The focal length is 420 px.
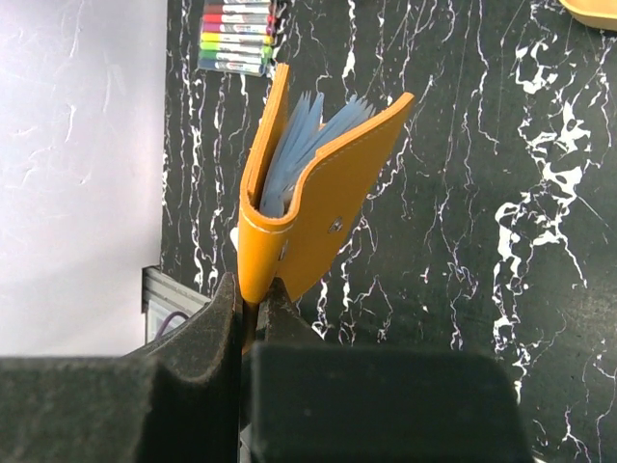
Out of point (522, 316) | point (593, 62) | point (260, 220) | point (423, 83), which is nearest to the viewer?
point (260, 220)

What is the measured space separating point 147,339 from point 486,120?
73.4 cm

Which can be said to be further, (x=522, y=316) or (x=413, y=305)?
(x=413, y=305)

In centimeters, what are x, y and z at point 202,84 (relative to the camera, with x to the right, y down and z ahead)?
(-16.5, -22.9, 64.1)

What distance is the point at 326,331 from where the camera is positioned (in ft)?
1.723

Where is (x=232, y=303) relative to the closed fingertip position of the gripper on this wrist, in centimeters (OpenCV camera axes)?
(-0.2, 0.0, -3.8)

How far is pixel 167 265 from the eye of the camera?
0.756 m

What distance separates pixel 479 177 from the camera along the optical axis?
1.293ft

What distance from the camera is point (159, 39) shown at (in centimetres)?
71.9

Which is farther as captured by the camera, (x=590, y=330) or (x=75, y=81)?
(x=75, y=81)

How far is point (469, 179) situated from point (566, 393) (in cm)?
20.0

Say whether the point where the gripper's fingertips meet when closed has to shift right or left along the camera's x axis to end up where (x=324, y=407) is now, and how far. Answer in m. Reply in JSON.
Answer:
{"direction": "right", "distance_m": 0.020}

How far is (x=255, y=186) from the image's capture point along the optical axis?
101 millimetres

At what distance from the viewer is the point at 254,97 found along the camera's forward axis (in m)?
0.569

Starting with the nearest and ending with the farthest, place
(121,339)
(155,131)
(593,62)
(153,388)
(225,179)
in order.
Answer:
(153,388) < (593,62) < (225,179) < (155,131) < (121,339)

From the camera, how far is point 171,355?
7.5cm

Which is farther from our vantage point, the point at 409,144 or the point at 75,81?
the point at 75,81

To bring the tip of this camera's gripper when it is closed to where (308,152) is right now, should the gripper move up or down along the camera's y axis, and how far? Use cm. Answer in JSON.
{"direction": "up", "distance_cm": 4.1}

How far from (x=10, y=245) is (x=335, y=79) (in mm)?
545

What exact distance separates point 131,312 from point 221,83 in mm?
477

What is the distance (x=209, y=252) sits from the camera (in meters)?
0.667

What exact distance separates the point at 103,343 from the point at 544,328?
0.727m

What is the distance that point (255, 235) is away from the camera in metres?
0.098

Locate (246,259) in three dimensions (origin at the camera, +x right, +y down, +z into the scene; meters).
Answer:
(-0.016, 0.007, 0.108)

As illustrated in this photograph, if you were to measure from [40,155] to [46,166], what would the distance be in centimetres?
1.9

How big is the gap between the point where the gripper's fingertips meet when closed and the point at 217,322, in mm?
53

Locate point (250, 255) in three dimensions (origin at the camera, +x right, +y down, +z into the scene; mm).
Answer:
(-15, 6, 104)
